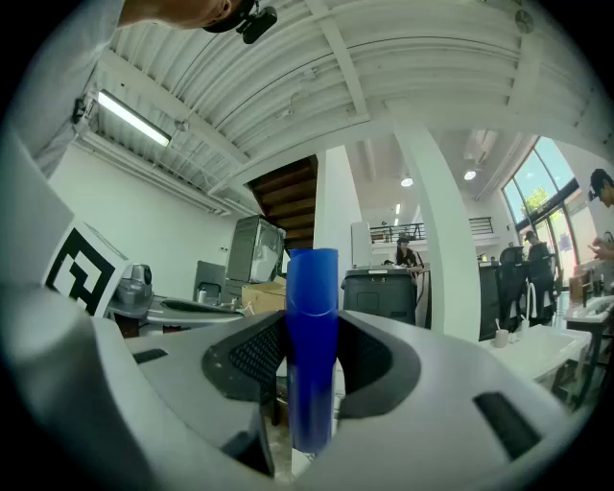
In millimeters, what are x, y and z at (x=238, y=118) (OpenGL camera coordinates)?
(-872, 1468, -1313)

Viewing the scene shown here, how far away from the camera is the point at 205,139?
1356 mm

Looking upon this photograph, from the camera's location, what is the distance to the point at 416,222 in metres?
5.129

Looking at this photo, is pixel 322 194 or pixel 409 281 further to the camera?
pixel 322 194

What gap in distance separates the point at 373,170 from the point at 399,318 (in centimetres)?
476.4

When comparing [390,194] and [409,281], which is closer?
[409,281]

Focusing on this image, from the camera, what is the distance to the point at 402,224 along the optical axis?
539.8cm

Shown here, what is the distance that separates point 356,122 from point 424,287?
1.664 metres

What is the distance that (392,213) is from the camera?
5.492 m

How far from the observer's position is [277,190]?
235.3 centimetres

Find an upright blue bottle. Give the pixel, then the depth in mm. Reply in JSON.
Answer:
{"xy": [312, 336], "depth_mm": 81}

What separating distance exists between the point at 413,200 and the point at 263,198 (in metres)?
5.588

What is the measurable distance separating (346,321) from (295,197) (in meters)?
2.369

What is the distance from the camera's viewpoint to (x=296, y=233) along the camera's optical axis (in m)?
2.752

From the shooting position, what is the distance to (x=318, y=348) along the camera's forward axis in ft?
0.267

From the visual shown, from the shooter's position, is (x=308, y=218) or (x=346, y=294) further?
(x=308, y=218)

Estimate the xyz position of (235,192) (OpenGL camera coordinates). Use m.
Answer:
(-1.476, 0.955, -2.554)

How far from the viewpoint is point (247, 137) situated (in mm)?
1589
